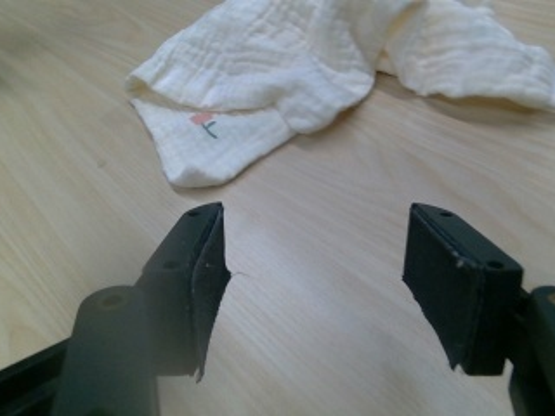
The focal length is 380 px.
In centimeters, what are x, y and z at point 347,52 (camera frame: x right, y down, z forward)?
(4.2, -9.3, 22.5)

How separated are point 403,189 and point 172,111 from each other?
0.492ft

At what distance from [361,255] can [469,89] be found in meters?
0.107

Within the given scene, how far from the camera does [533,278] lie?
0.142 meters

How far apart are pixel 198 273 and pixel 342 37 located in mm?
194

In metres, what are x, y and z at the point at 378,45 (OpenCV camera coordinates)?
(0.060, -0.096, 0.222)

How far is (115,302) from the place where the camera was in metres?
0.067

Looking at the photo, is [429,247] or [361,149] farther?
[361,149]

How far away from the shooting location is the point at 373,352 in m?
0.136

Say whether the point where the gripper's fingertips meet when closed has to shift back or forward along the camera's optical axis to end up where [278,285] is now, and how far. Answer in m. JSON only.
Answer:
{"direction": "forward", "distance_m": 0.047}

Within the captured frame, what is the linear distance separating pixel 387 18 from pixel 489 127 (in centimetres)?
8.3

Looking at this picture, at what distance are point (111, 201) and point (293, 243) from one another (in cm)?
10.6

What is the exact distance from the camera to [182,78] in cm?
23.8

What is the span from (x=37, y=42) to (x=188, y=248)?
1.231 ft

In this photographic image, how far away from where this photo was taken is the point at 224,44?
237mm

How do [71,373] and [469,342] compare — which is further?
[469,342]

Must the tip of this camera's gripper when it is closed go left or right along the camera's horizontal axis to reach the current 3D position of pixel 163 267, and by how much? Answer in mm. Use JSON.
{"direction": "left", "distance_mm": 32}

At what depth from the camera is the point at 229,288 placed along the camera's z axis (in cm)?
16.2

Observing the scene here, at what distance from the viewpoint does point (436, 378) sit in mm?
128

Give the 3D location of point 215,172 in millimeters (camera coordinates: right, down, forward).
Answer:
(-32, -19, 199)

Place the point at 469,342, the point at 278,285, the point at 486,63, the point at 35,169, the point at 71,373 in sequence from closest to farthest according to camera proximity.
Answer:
the point at 71,373, the point at 469,342, the point at 278,285, the point at 486,63, the point at 35,169

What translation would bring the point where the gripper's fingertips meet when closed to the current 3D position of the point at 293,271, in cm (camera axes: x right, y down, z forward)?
(-0.4, 2.1, 5.0)

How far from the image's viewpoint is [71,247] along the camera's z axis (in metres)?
0.192

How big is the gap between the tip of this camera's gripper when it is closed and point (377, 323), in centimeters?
5.5

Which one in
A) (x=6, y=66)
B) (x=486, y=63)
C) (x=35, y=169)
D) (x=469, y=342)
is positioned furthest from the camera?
(x=6, y=66)

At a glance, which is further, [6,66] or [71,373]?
[6,66]

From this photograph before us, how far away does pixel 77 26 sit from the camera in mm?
355
